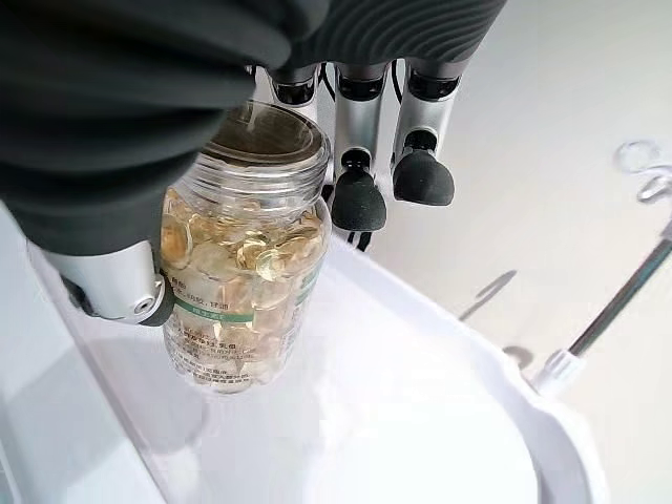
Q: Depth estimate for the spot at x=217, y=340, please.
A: approximately 9.5 cm
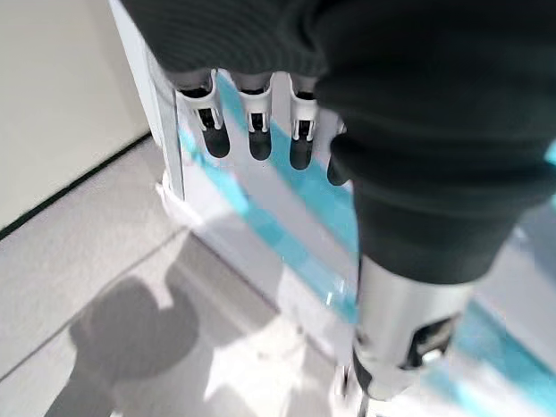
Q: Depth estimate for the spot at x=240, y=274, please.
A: approximately 63.2 cm
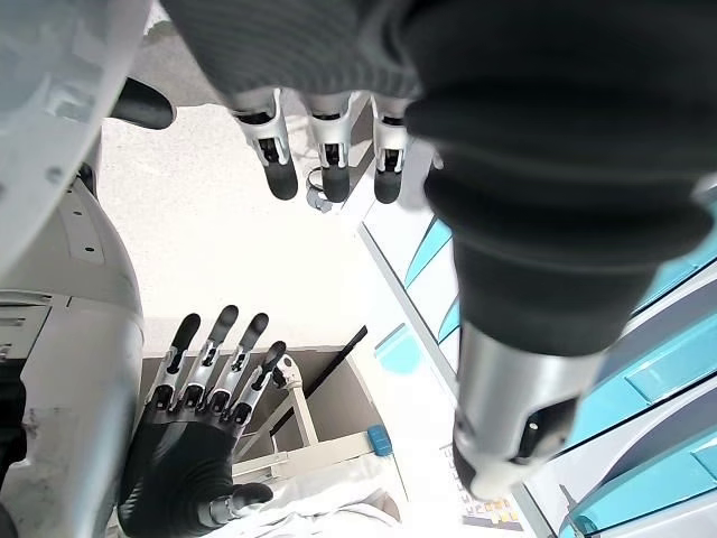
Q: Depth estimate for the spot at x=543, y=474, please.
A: approximately 40.1 cm
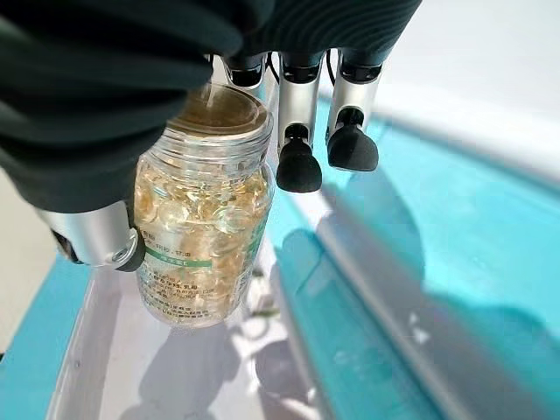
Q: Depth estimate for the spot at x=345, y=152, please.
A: approximately 8.7 cm
